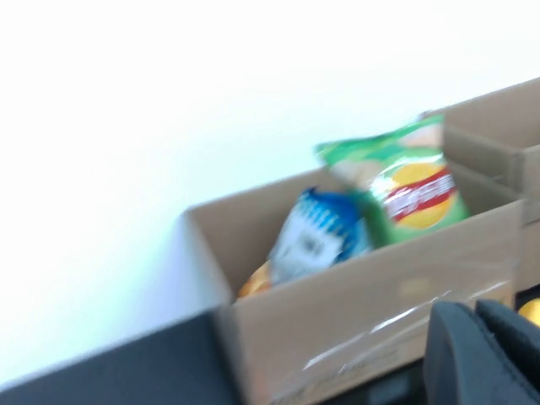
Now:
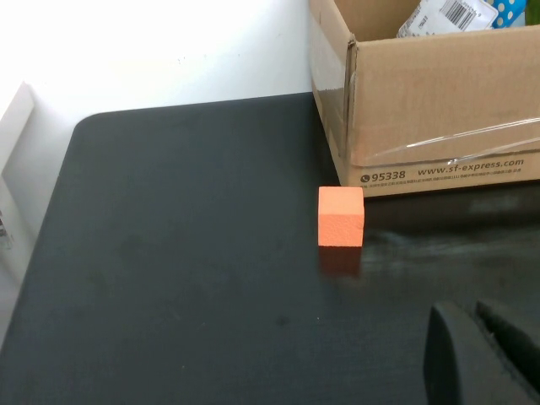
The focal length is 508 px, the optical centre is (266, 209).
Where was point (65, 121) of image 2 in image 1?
out of view
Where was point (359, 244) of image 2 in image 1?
out of view
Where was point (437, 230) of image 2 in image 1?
out of view
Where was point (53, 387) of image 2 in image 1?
out of view
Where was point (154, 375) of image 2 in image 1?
out of view
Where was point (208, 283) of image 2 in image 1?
out of view
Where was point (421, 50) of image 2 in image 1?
[288, 295]
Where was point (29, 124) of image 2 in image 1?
out of view
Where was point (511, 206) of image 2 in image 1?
[401, 394]
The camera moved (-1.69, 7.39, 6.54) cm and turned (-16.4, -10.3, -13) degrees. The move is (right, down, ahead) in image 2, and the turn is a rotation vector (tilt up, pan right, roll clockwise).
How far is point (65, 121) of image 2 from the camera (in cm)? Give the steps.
In image 1: out of view, so can't triangulate
Depth: about 61.1 cm
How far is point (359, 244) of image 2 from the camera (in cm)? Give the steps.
In image 1: out of view, so can't triangulate
Depth: about 41.3 cm
